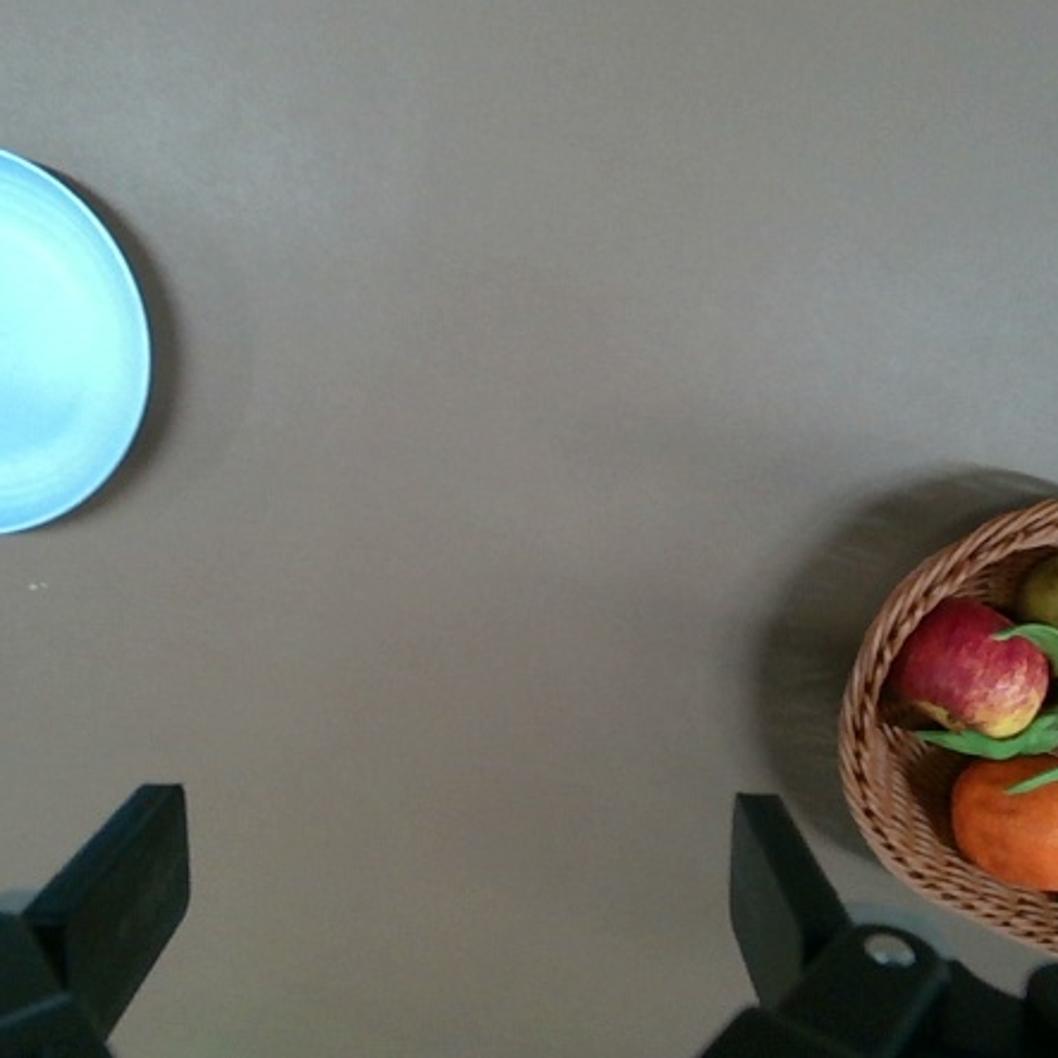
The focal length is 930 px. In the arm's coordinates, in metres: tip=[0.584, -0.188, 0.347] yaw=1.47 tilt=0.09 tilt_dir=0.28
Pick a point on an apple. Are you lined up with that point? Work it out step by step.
Apple: pixel (958, 677)
Spot straight below the gripper: (477, 496)
Offset right in the picture: about 0.234 m
Offset up in the picture: about -0.080 m
Picture right, in the arm's axes = (cos(yaw), sin(yaw)) = (cos(1.47), sin(1.47)) = (0.101, 0.995)
Picture up, in the arm's axes = (-sin(yaw), cos(yaw)) = (-0.995, 0.101)
Move = offset right * picture right + offset up * picture up = 0.234 * (0.101, 0.995) + (-0.080) * (-0.995, 0.101) = (0.103, 0.225) m
New position = tip + move = (0.584, -0.188) + (0.103, 0.225) = (0.687, 0.037) m
Length of the move = sqrt(0.103^2 + 0.225^2) = 0.247 m
Lined up (within 0.02 m)? 0.247 >= 0.02, so no
